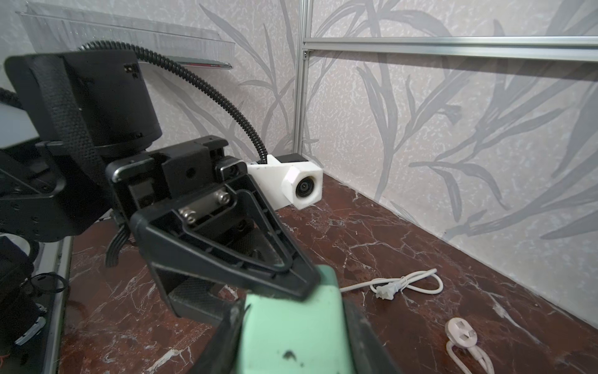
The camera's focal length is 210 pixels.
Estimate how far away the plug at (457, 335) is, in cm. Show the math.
Actual span ≈ 3.9 cm
Edges: (450, 341), (471, 326)
Apparent span = √((471 − 450)² + (341 − 326)²) = 26 px
Distance = focal length × actual span ÷ apparent span = 210 × 3.9 ÷ 26 = 31.5 cm
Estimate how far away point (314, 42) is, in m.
0.690
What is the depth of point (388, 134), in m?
0.605
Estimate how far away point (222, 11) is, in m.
0.577
